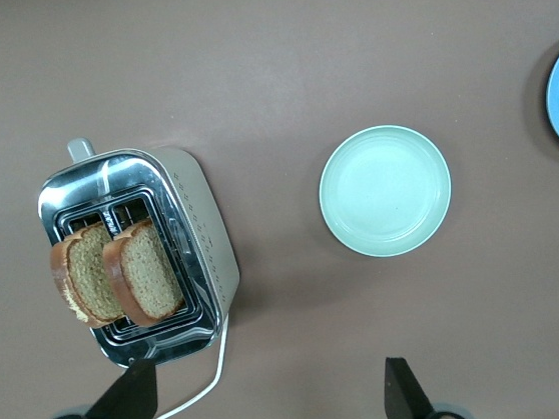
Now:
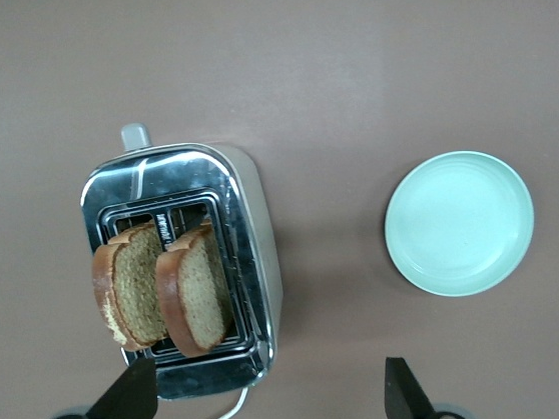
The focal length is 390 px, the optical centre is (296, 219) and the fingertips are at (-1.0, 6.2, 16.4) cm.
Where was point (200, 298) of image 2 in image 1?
[147, 277]
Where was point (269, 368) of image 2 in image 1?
[220, 331]
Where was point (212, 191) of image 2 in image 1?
[146, 187]
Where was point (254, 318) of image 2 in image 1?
[199, 290]
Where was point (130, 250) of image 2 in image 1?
[83, 244]
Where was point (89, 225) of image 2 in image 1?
[48, 228]
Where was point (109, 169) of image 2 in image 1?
[58, 179]
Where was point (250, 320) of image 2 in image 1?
[195, 292]
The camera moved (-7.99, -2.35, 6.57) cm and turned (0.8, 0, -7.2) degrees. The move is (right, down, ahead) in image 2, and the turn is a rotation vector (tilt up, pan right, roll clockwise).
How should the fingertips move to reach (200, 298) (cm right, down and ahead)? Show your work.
Same point in image 1: (147, 277)
Lens distortion: small
Corrected for the turn = (147, 277) rotated by (-0.8, 0, 7.2) degrees = (140, 263)
Disparity in x = 140 - 200 = -60 px
Pixels from centre = 140 - 296 = -156 px
Depth = (focal length · move right - pixels from centre · move ahead) / disparity = (390 · (-7.99) - (-156) · 6.57) / (-60) = (-3116.1 - (-1024.92)) / (-60) = -2091.18 / (-60) = 34.9 cm
Right of the camera = (x - centre x) · depth / focal length = (200 - 296) · 34.9 / 390 = -8.6 cm
Down from the camera = (y - centre y) · depth / focal length = (298 - 219) · 34.9 / 390 = 7.1 cm
From the fingertips = (right, down, depth) - fingertips = (-8.6, 7.1, 34.9) - (-1.0, 6.2, 16.4) = (-7.6, 0.9, 18.5) cm
Between the fingers? no
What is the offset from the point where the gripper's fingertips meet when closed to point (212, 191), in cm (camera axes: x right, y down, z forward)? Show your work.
Same point in image 1: (146, 187)
Lens distortion: small
Corrected for the turn = (146, 187) rotated by (-0.8, 0, 7.2) degrees = (151, 174)
Disparity in x = 151 - 212 = -61 px
Pixels from centre = 151 - 296 = -145 px
Depth = (focal length · move right - pixels from centre · move ahead) / disparity = (390 · (-7.99) - (-145) · 6.57) / (-61) = (-3116.1 - (-952.65)) / (-61) = -2163.45 / (-61) = 35.5 cm
Right of the camera = (x - centre x) · depth / focal length = (212 - 296) · 35.5 / 390 = -7.6 cm
Down from the camera = (y - centre y) · depth / focal length = (191 - 219) · 35.5 / 390 = -2.5 cm
From the fingertips = (right, down, depth) - fingertips = (-7.6, -2.5, 35.5) - (-1.0, 6.2, 16.4) = (-6.6, -8.7, 19.1) cm
Between the fingers? no
